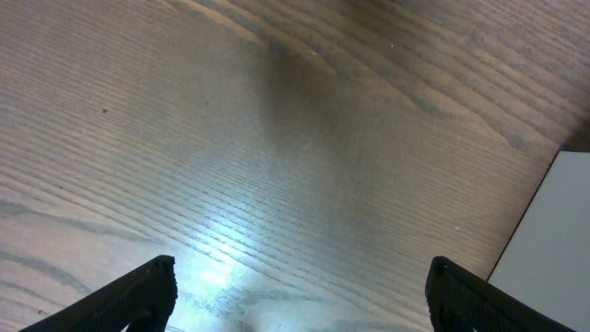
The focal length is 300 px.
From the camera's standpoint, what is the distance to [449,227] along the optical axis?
0.857 feet

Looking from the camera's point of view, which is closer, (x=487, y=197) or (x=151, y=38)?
(x=151, y=38)

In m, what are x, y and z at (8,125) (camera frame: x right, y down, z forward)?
(-0.227, -0.032, 0.233)

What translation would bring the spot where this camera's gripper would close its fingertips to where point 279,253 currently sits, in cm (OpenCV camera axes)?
(-1.4, 4.0, 16.0)

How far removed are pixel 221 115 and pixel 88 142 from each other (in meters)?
0.11

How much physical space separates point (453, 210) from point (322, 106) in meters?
0.15

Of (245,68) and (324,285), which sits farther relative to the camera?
(324,285)

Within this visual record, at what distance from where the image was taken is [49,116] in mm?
234

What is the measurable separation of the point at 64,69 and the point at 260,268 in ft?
0.73

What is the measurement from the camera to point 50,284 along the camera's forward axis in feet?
0.81

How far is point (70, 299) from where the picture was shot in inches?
9.82

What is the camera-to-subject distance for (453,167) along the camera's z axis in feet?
0.84

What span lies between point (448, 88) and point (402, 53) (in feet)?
0.16

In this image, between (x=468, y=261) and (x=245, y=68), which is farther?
(x=468, y=261)

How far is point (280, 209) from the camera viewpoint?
0.25 meters

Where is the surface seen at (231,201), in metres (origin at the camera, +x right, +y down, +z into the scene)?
(-0.054, 0.029, 0.249)

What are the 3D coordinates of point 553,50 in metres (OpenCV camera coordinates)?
(0.217, -0.099, 0.251)

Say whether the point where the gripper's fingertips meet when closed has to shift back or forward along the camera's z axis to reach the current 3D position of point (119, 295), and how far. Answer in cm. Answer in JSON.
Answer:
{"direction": "back", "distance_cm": 2.6}

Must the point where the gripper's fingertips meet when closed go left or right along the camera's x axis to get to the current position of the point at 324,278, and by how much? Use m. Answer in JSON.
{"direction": "right", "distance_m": 0.025}

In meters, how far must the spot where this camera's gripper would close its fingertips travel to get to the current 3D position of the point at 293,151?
0.16

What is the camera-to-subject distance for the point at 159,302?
0.09 metres

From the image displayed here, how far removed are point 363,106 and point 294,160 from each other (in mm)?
72

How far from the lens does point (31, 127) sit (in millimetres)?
234

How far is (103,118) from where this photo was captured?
0.24 meters

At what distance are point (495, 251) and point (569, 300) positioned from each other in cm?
6.9
